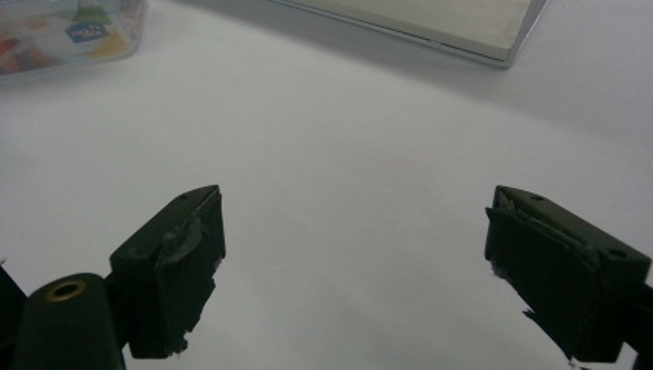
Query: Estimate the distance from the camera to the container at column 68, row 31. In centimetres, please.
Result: around 28.5cm
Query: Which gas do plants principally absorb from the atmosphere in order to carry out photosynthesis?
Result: Plants principally absorb carbon dioxide for photosynthesis.
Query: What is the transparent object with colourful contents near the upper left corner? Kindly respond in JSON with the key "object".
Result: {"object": "plastic container"}
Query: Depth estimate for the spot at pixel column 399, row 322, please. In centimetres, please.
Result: around 15.6cm
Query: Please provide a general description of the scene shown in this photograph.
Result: The photograph shows a mostly empty, pale surface viewed from between two dark gripper jaws with ragged coverings. A clear plastic container with colourful contents is partly visible at the upper left. A light-coloured, flat object with a shiny rim extends beyond the top edge of the picture.
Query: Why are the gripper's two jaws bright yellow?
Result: They are not yellow; they are black.
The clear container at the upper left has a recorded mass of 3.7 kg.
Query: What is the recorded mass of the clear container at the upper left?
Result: 3.7 kg
